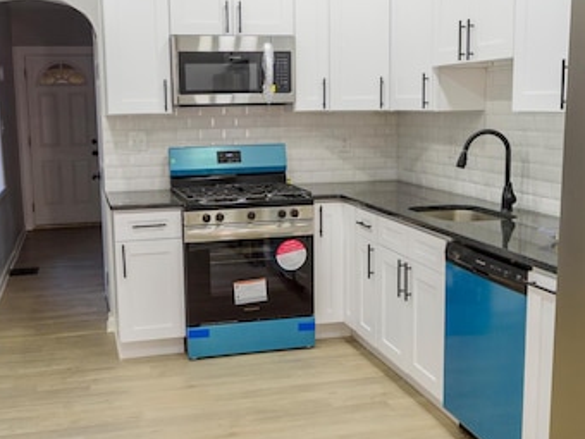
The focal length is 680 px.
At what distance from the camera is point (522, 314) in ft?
8.21

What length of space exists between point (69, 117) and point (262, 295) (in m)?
5.06

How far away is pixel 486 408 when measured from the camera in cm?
279

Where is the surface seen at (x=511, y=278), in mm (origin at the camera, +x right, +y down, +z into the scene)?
(806, 215, 2543)

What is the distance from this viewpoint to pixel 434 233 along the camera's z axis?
309 centimetres

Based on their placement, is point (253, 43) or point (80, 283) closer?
point (253, 43)

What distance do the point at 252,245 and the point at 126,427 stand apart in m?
1.29

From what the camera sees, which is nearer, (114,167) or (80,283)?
(114,167)

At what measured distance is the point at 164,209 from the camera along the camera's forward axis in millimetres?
3872

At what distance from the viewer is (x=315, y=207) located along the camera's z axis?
4113 mm

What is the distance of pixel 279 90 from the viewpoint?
13.9 feet

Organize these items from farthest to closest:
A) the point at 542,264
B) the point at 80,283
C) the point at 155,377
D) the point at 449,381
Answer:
the point at 80,283
the point at 155,377
the point at 449,381
the point at 542,264

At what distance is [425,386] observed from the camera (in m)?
3.33

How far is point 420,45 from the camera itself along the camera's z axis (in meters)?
3.89

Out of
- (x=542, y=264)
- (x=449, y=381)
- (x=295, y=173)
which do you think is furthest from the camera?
(x=295, y=173)

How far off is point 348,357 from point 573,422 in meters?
2.00

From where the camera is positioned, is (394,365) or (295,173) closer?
(394,365)

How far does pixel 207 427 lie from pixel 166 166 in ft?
6.25

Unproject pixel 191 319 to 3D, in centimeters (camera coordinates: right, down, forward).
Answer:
(-60, 59, 398)

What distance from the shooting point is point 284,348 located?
4.16 metres

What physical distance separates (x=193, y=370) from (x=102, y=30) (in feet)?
6.86

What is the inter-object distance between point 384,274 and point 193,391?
1.21 metres

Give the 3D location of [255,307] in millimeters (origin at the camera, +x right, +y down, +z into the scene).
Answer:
(-225, 526, 4063)
